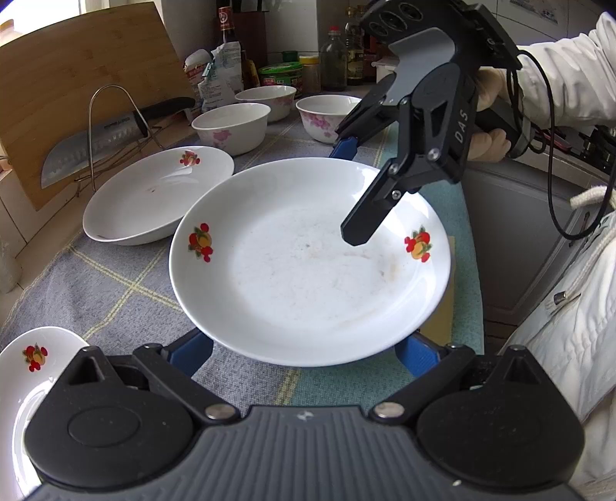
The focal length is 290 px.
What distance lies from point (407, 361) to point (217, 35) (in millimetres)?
715

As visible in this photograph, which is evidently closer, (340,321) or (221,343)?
(221,343)

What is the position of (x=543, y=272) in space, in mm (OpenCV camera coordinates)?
(794, 44, 707)

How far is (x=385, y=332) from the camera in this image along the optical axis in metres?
0.141

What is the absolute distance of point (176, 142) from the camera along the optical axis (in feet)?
1.365

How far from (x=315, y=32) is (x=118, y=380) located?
2.528ft

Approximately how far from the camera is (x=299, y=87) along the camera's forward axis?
0.575 meters

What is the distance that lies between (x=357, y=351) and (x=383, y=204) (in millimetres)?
78

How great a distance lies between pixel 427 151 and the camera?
0.120 meters

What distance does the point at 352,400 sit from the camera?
0.153 metres

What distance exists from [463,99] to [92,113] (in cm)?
42.6

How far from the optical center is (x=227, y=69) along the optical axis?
19.21 inches

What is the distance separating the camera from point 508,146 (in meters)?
0.184

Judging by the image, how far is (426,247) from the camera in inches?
6.79

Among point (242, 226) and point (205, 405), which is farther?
point (242, 226)

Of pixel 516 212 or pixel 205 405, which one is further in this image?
pixel 516 212

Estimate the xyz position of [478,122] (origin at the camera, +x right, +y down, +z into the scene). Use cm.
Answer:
(13.6, -10.7, 17.6)

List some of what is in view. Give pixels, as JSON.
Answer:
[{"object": "wire rack", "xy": [112, 143]}]
